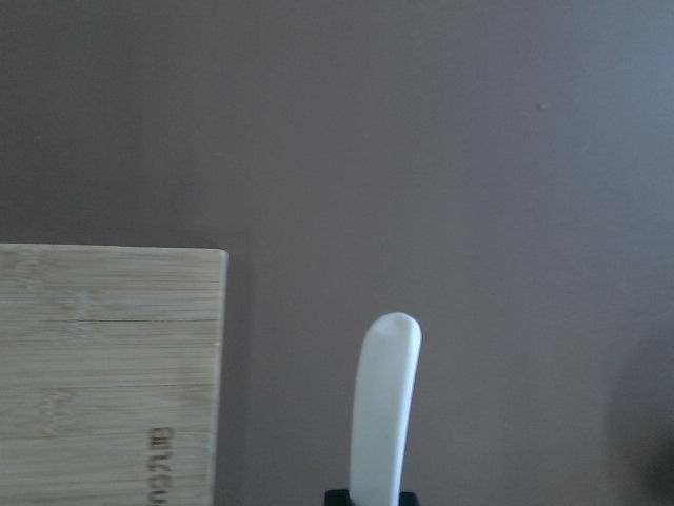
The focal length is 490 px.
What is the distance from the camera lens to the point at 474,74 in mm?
271

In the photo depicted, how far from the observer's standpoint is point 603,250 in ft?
0.962

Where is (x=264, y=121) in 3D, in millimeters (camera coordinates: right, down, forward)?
(-37, -68, 247)

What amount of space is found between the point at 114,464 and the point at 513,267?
0.749 ft

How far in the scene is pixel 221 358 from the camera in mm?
243

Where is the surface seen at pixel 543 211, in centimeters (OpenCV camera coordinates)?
(11.9, -2.6, 28.3)

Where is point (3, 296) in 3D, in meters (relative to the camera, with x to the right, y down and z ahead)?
(-0.145, 0.018, 0.212)

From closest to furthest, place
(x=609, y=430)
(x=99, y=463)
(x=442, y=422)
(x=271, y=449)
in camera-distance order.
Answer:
1. (x=99, y=463)
2. (x=271, y=449)
3. (x=442, y=422)
4. (x=609, y=430)

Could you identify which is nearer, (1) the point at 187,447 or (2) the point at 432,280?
(1) the point at 187,447

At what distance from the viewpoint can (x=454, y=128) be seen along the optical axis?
269 millimetres

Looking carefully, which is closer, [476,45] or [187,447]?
[187,447]

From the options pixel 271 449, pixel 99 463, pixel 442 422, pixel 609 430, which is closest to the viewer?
pixel 99 463

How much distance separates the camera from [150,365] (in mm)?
226

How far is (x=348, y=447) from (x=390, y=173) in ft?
0.484

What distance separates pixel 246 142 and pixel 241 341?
0.099m

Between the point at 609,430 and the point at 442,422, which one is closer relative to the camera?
the point at 442,422

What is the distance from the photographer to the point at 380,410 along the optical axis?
0.138 metres

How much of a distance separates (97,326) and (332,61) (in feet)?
0.565

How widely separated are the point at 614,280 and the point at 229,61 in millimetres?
253

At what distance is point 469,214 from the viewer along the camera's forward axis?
27.2 centimetres

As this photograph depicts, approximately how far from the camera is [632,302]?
0.299m

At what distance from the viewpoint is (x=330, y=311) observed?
25.6cm

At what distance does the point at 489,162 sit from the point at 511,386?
0.420 feet
